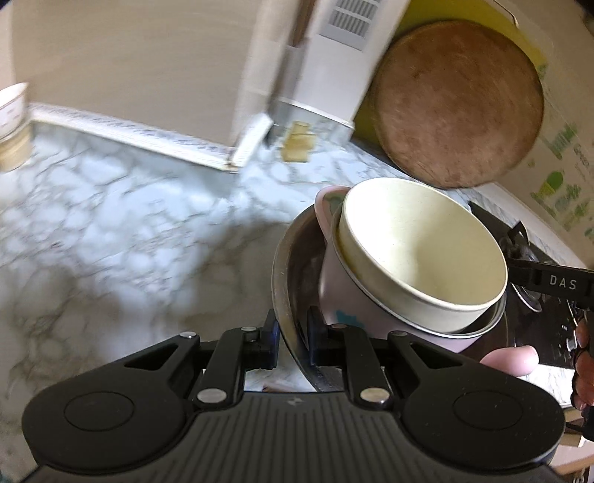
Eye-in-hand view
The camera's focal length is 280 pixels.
Question: Taking depth into account, what's the distance between the spot at pixel (292, 119) and the spot at pixel (470, 203)? A rough figure will do. Tell me briefly.
Answer: The distance is about 477 millimetres.

Question: Between the spot at pixel (283, 51) and the spot at pixel (470, 203), which is further from where the shot was taken? Tell me briefly.
Answer: The spot at pixel (470, 203) is further away.

Question: Please compare the spot at pixel (156, 210) and the spot at pixel (292, 119) and say which is nearer to the camera. Tell me briefly.
Answer: Going with the spot at pixel (156, 210).

Question: Compute the depth of the spot at pixel (122, 246) in camera coordinates. A rough figure will do. Tell me briefly.
Answer: The spot at pixel (122, 246) sits about 274 millimetres away.

Question: Is the spot at pixel (263, 123) farther from the camera than the spot at pixel (113, 231), or is it the other way around? Tell me briefly.
Answer: The spot at pixel (263, 123) is the more distant one.

